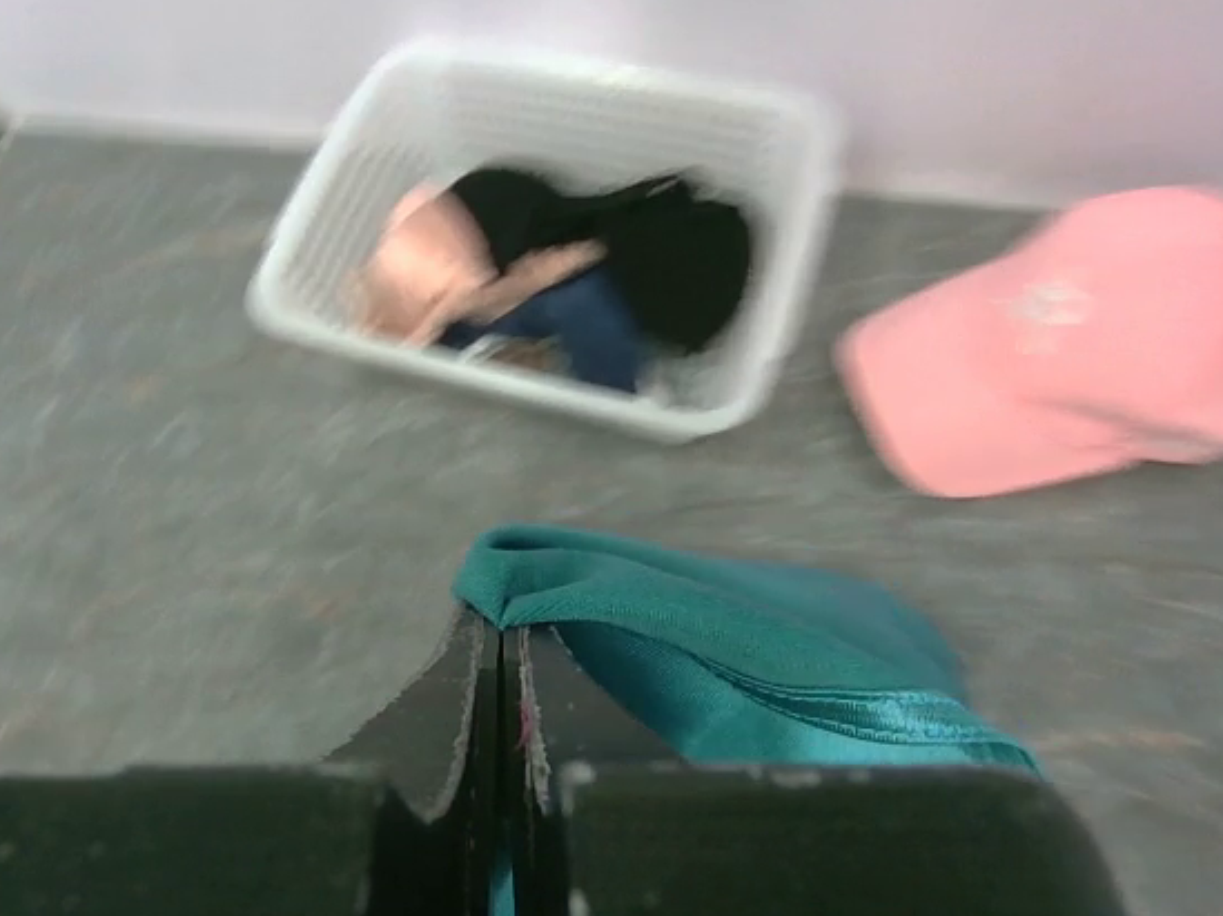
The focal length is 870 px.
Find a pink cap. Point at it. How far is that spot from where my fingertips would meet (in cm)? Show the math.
Where the fingertips would meet: pixel (503, 603), depth ~ 14.9 cm
Pink cap: pixel (1054, 368), depth ~ 50.1 cm
Forward = object depth - fingertip depth = 50.1 - 14.9 = 35.2 cm
Right of the fingertips ~ 31.5 cm
Down from the fingertips ~ -8.6 cm
Distance = sqrt(forward**2 + right**2 + down**2) = sqrt(35.2**2 + 31.5**2 + (-8.6)**2) = 48.0 cm
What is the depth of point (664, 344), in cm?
56.7
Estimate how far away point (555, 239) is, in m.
0.592
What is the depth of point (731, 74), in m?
0.613
